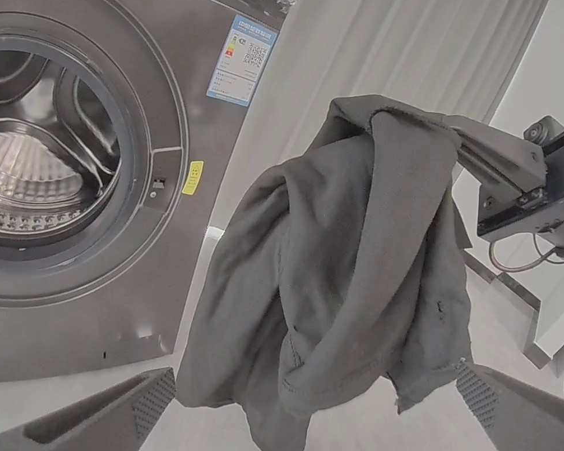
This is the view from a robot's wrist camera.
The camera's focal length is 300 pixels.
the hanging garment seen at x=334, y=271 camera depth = 15.9 cm.
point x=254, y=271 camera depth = 19.9 cm.
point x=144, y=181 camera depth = 40.0 cm.
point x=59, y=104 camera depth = 49.2 cm.
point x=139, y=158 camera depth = 37.9 cm.
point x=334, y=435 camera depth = 64.0 cm.
